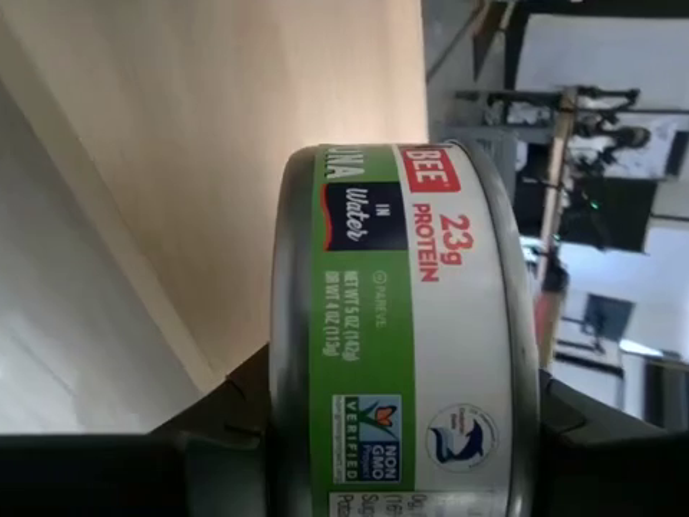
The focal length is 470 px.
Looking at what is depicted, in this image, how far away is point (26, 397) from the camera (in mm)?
133

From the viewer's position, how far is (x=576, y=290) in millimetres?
3722

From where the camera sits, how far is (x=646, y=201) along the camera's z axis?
3.366m

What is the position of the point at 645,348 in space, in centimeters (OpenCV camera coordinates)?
(235.9, 70.5, 370.5)

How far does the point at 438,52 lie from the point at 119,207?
308.1 centimetres

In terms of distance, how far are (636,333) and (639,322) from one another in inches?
3.90

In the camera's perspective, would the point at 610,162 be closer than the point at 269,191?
No

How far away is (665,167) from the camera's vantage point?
3302 mm

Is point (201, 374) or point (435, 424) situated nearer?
point (435, 424)

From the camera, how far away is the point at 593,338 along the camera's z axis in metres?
3.556

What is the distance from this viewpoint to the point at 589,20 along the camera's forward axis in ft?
10.594

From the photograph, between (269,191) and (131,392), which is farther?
(131,392)

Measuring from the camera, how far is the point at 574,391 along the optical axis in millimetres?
70

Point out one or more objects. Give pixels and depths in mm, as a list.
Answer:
- green-labelled can [402, 318]: 62 mm

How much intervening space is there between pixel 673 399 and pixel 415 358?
14.613 ft

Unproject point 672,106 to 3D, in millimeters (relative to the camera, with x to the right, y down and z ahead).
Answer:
(2210, -1023, 3200)

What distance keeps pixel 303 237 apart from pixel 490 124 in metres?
3.636

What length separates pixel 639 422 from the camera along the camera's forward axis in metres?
0.062
